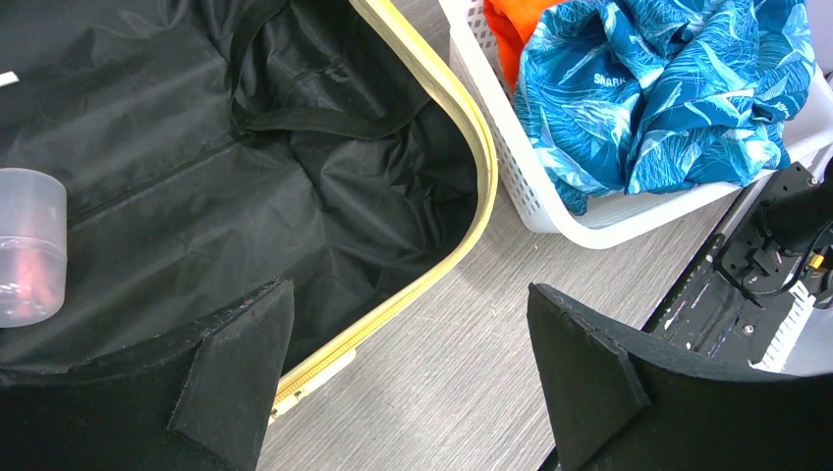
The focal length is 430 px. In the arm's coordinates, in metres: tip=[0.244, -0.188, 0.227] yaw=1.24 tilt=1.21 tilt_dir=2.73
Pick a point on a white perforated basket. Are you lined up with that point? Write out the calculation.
White perforated basket: at (623, 216)
Spot straight below the gripper: (375, 324)
Gap right in the image: about 0.195 m
Gap up in the image: about 0.092 m
Image right, in the arm's axes = (cos(yaw), sin(yaw)) = (cos(1.24), sin(1.24)) = (0.325, 0.946)
Image up, in the arm's axes = (-sin(yaw), cos(yaw)) = (-0.946, 0.325)
Move = gap right * image right + gap up * image up = 0.195 * (0.325, 0.946) + 0.092 * (-0.946, 0.325) = (-0.024, 0.214) m
New position = tip + move = (0.244, -0.188) + (-0.024, 0.214) = (0.220, 0.026) m
Distance to move = sqrt((-0.024)^2 + 0.214^2) = 0.215 m
Lined up (within 0.02 m)? 0.215 >= 0.02, so no
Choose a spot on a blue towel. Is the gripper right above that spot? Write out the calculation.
Blue towel: at (663, 83)
Spot straight below the gripper: (375, 324)
Gap right in the image: about 0.198 m
Gap up in the image: about 0.172 m
Image right, in the arm's axes = (cos(yaw), sin(yaw)) = (cos(1.24), sin(1.24)) = (0.325, 0.946)
Image up, in the arm's axes = (-sin(yaw), cos(yaw)) = (-0.946, 0.325)
Move = gap right * image right + gap up * image up = 0.198 * (0.325, 0.946) + 0.172 * (-0.946, 0.325) = (-0.098, 0.243) m
New position = tip + move = (0.244, -0.188) + (-0.098, 0.243) = (0.146, 0.055) m
Distance to move = sqrt((-0.098)^2 + 0.243^2) = 0.262 m
Lined up (within 0.02 m)? 0.262 >= 0.02, so no
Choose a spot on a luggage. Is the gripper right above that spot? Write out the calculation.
Luggage: at (255, 131)
Spot straight below the gripper: (375, 324)
Gap right in the image: about -0.095 m
Gap up in the image: about 0.170 m
Image right, in the arm's axes = (cos(yaw), sin(yaw)) = (cos(1.24), sin(1.24)) = (0.325, 0.946)
Image up, in the arm's axes = (-sin(yaw), cos(yaw)) = (-0.946, 0.325)
Move = gap right * image right + gap up * image up = -0.095 * (0.325, 0.946) + 0.170 * (-0.946, 0.325) = (-0.192, -0.035) m
New position = tip + move = (0.244, -0.188) + (-0.192, -0.035) = (0.052, -0.223) m
Distance to move = sqrt((-0.192)^2 + (-0.035)^2) = 0.195 m
Lined up (within 0.02 m)? 0.195 >= 0.02, so no
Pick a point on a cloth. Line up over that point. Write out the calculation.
Cloth: at (510, 26)
Spot straight below the gripper: (375, 324)
Gap right in the image: about 0.113 m
Gap up in the image: about 0.264 m
Image right, in the arm's axes = (cos(yaw), sin(yaw)) = (cos(1.24), sin(1.24)) = (0.325, 0.946)
Image up, in the arm's axes = (-sin(yaw), cos(yaw)) = (-0.946, 0.325)
Move = gap right * image right + gap up * image up = 0.113 * (0.325, 0.946) + 0.264 * (-0.946, 0.325) = (-0.213, 0.193) m
New position = tip + move = (0.244, -0.188) + (-0.213, 0.193) = (0.031, 0.005) m
Distance to move = sqrt((-0.213)^2 + 0.193^2) = 0.287 m
Lined up before the move (within 0.02 m)? 0.287 >= 0.02, so no
